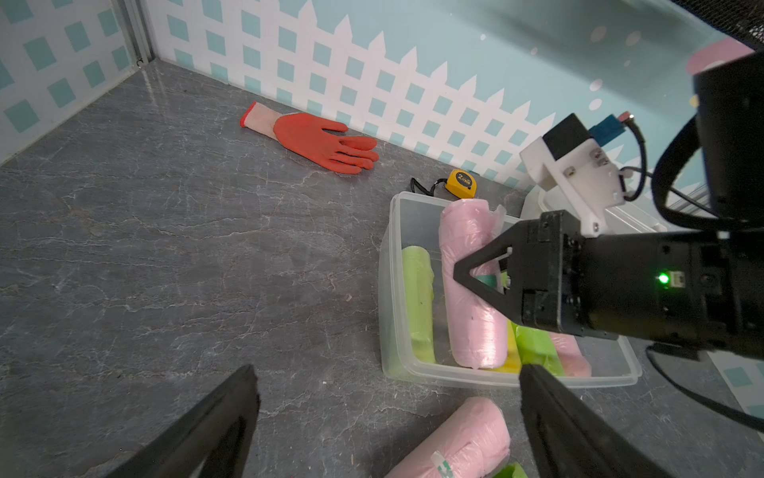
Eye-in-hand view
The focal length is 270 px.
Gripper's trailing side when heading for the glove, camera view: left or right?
right
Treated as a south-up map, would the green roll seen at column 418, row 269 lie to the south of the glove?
no
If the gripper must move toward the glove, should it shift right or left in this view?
left
